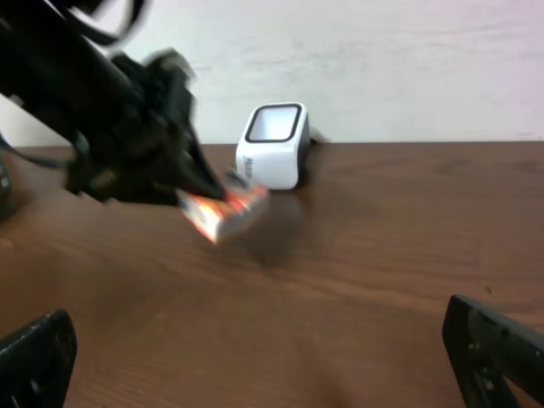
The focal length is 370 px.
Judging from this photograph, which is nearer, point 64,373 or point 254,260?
point 64,373

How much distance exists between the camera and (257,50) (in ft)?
1.930

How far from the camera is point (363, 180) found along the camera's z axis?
1.645 feet

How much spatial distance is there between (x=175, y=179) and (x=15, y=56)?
10.6 cm

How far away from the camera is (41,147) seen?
2.851 ft

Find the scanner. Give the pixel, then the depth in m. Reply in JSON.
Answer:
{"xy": [275, 145], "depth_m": 0.481}

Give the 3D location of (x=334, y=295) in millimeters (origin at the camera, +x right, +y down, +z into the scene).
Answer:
(56, 82, 333)

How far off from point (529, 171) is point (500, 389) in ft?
1.527

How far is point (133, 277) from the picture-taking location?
1.290ft

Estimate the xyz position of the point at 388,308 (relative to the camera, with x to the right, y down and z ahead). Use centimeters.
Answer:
(9.6, 8.7, 31.1)

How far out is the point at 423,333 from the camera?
28.7 cm

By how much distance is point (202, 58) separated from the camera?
2.054ft

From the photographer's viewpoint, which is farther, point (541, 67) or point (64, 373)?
point (541, 67)

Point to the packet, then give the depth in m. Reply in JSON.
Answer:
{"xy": [222, 212], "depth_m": 0.280}

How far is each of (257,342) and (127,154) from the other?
18.2 cm

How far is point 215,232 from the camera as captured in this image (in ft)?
0.922

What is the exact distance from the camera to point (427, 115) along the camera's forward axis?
558mm

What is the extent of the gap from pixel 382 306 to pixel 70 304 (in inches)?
12.07
